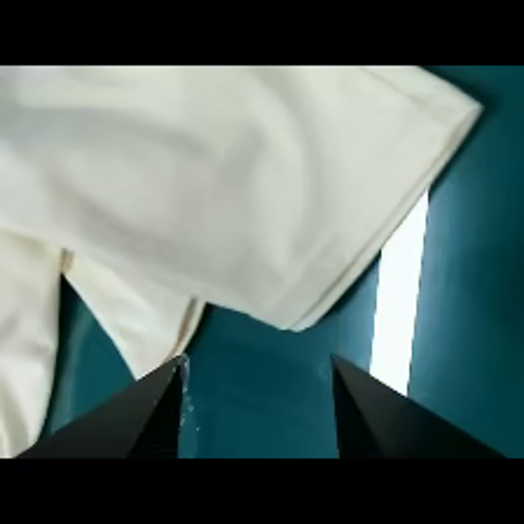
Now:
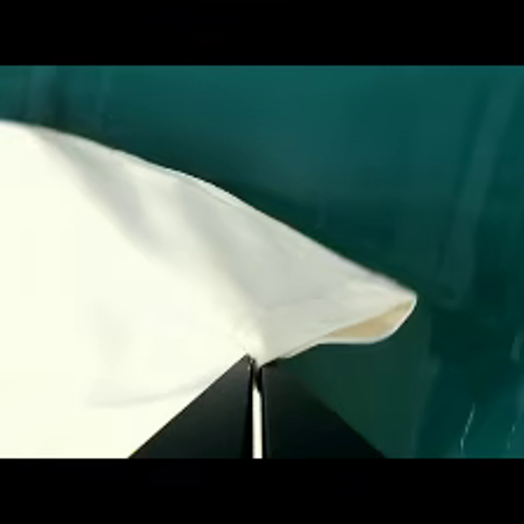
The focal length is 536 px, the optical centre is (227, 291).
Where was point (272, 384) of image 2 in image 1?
on the gripper
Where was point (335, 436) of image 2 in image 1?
on the gripper
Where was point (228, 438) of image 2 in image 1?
on the gripper
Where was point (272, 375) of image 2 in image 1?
on the gripper
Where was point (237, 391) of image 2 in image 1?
on the gripper
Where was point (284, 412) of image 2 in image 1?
on the gripper
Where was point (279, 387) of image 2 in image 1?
on the gripper
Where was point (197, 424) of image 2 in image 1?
on the gripper
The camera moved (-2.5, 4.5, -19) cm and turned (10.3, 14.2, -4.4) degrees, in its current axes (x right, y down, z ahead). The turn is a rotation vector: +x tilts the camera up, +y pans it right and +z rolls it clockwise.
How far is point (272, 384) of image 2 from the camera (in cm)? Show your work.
In image 1: it moves with the camera, so can't triangulate
Estimated depth ≈ 14.3 cm
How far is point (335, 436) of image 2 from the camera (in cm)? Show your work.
In image 1: it moves with the camera, so can't triangulate
Estimated depth ≈ 11.2 cm
